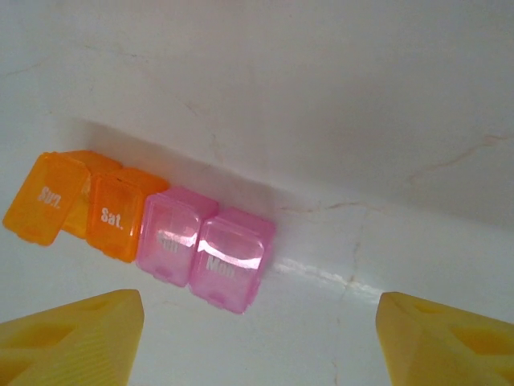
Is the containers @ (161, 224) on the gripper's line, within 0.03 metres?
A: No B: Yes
A
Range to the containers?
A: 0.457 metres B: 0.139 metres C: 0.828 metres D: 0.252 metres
B
